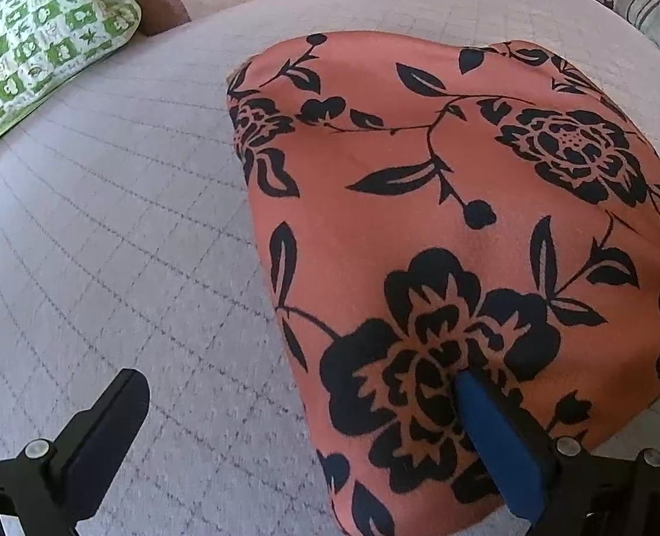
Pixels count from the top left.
Q: Depth of the spot at pixel (92, 44) from the viewer? Use centimetres. Use a full sentence.
A: From the viewpoint of this photo, the spot at pixel (92, 44) is 36.1 cm away.
Q: For my depth test, please say which of the spot at pixel (426, 336) and the spot at pixel (10, 281) is the farther object. Use a full sentence.
A: As for the spot at pixel (426, 336) and the spot at pixel (10, 281), the farther away is the spot at pixel (10, 281).
Q: From this vantage point, how far off is the spot at pixel (330, 288)? Use centimetres. Use a full sentence.
A: The spot at pixel (330, 288) is at a depth of 10.7 cm.
Q: Say how far the spot at pixel (426, 336) is from the spot at pixel (330, 288). Use centimetres. Use a full sentence.
A: The distance from the spot at pixel (426, 336) to the spot at pixel (330, 288) is 3.2 cm.
Q: How much distance separates the camera from the spot at pixel (263, 155)? Use centimetres. Use a full sentence.
A: The z-distance from the camera to the spot at pixel (263, 155) is 14.1 cm.
Q: In this picture, how far from the camera is the spot at pixel (432, 131)? Use centimetres. Use a full sentence.
A: Seen from the camera, the spot at pixel (432, 131) lies at a depth of 13.9 cm.
Q: distance from camera to the spot at pixel (449, 306)? Use centimetres. Use a full sentence.
A: The distance from the camera to the spot at pixel (449, 306) comes out to 10.7 cm.
